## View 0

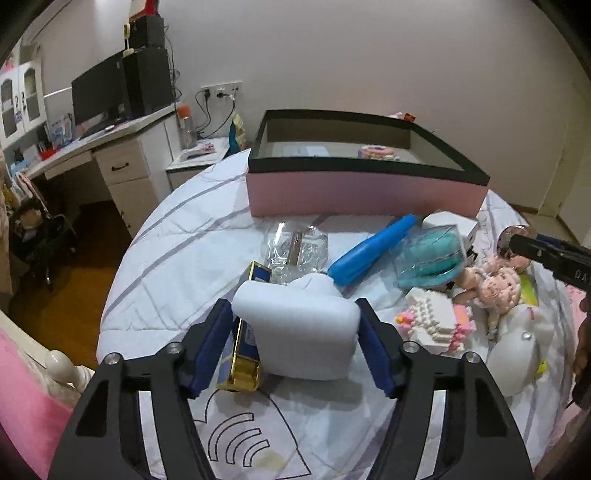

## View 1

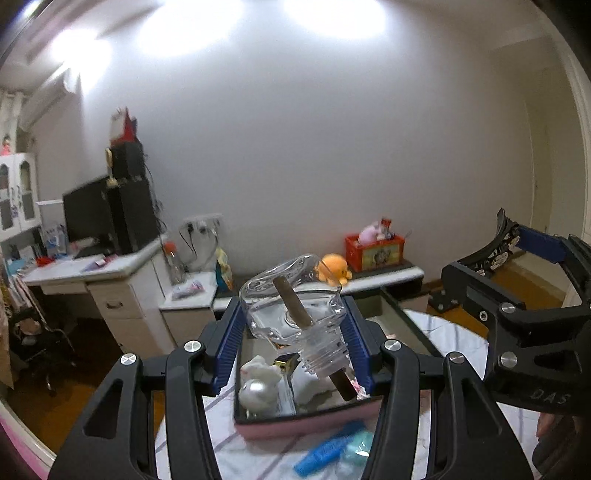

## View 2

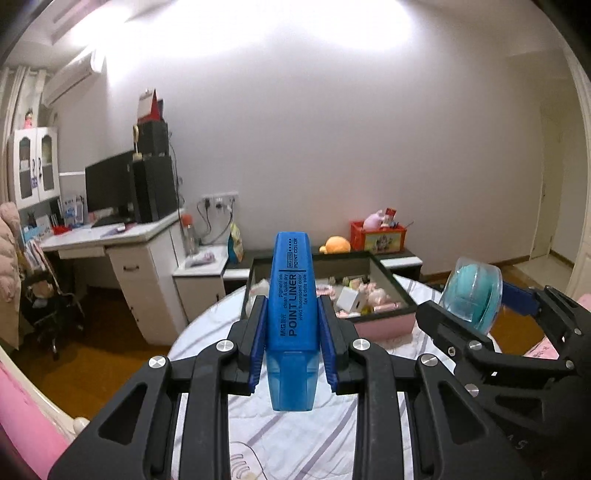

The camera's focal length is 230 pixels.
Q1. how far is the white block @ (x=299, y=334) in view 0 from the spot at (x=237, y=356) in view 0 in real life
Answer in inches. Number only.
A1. 1.2

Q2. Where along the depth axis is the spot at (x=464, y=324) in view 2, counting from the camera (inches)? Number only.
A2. 3.3

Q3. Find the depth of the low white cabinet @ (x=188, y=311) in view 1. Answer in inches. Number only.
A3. 40.2

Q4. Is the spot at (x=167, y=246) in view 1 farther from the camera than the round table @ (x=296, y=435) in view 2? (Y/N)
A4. Y.

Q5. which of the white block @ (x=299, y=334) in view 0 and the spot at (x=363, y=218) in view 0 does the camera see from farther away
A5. spot at (x=363, y=218) in view 0

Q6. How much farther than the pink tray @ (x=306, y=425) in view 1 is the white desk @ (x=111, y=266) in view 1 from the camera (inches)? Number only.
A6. 24.0

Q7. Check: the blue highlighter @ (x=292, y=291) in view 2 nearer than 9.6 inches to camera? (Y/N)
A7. Y.

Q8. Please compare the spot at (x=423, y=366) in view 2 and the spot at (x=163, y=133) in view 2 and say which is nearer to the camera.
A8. spot at (x=423, y=366) in view 2

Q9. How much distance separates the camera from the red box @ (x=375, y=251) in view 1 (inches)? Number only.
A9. 48.6

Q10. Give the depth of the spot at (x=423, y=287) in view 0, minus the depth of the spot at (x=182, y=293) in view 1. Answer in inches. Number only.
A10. -38.3

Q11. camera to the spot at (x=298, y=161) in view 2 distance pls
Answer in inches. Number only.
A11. 53.1

